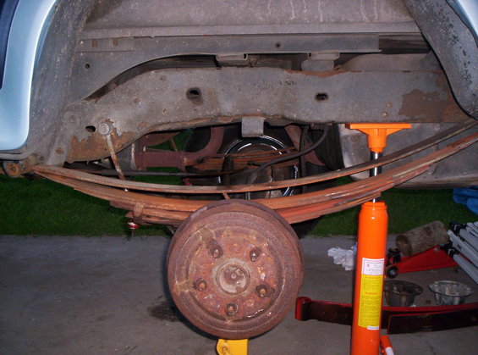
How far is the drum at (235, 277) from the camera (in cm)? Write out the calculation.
Edges: (235, 199), (235, 339)
Actual span ≈ 32.0 cm
Apparent span = 339 − 199 = 140 px
Focal length ≈ 510 px
Distance = focal length × actual span / apparent span = 510 × 32.0 / 140 = 116.6 cm
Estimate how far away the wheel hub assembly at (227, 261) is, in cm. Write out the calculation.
Edges: (234, 200), (234, 340)
Actual span ≈ 32.0 cm
Apparent span = 340 − 200 = 140 px
Distance = focal length × actual span / apparent span = 510 × 32.0 / 140 = 116.6 cm
